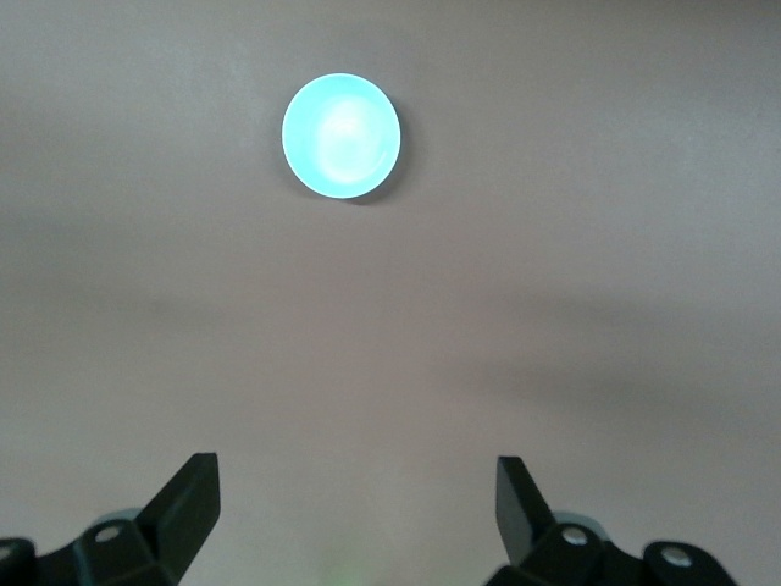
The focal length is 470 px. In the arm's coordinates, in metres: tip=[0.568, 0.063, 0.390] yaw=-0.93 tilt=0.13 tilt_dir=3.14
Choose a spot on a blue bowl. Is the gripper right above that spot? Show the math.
Blue bowl: pixel (339, 125)
Where the gripper would land: (406, 272)
Error right in the picture ~ -0.070 m
Error up in the picture ~ 0.162 m
Picture right, in the arm's axes = (cos(yaw), sin(yaw)) = (cos(-0.93), sin(-0.93)) = (0.598, -0.802)
Picture up, in the arm's axes = (-sin(yaw), cos(yaw)) = (0.802, 0.598)
Move = error right * picture right + error up * picture up = -0.070 * (0.598, -0.802) + 0.162 * (0.802, 0.598) = (0.088, 0.153) m
New position = tip + move = (0.568, 0.063) + (0.088, 0.153) = (0.656, 0.216) m
Length of the move = sqrt(0.088**2 + 0.153**2) = 0.177 m
Lined up (within 0.02 m)? 0.177 >= 0.02, so no
